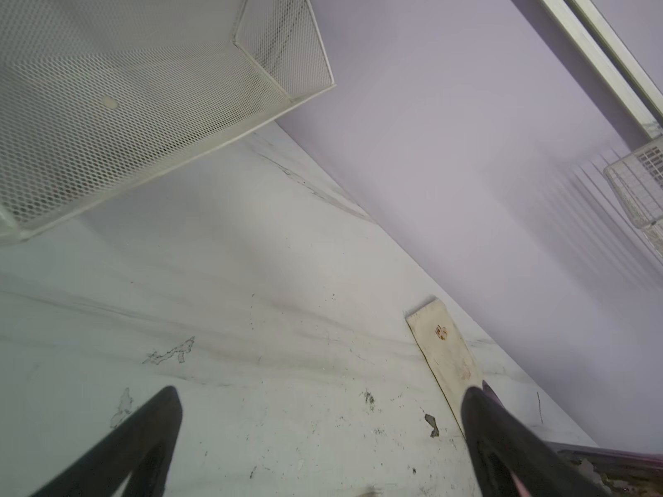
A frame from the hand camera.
At what distance from the camera does the point at x=532, y=174 appear? Give it in mm. Tell me briefly.
Roughly 473 mm.

At what distance from the camera does the point at x=147, y=473 appear? Give it in mm. Tell me briefly.
Roughly 80 mm.

At what distance from the camera does the point at x=404, y=21 appear? Give it in mm. Tell me briefly.
Roughly 428 mm.

At what distance from the camera does the point at x=570, y=333 appear? Give it in mm. Tell me briefly.
Roughly 595 mm.

